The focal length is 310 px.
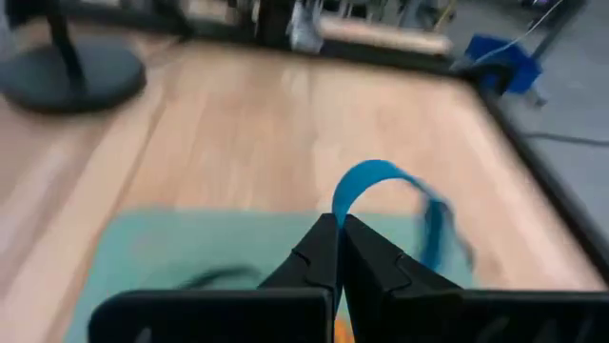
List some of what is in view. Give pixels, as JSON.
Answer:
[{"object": "blue rubber band", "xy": [385, 195]}]

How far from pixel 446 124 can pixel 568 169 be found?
1931 millimetres

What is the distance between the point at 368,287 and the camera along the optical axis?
0.229ft

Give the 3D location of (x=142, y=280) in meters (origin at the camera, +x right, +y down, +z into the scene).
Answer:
(-0.131, 0.084, 0.244)

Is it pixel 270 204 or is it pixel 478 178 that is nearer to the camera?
pixel 270 204

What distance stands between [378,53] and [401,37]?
0.124 m

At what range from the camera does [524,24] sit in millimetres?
3292

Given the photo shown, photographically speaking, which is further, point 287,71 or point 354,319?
point 287,71

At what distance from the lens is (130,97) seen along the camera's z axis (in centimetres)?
37.9

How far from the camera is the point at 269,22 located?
495 mm

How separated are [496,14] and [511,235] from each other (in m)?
4.009

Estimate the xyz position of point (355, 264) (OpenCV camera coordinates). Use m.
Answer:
(0.013, 0.023, 0.080)

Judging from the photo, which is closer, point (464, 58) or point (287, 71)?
point (287, 71)

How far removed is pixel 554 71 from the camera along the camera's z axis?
2.784 m

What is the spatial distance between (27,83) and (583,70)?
4.004 meters

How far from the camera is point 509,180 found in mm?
407

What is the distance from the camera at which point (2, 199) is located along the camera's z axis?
10.63 inches

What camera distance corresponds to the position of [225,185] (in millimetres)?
322
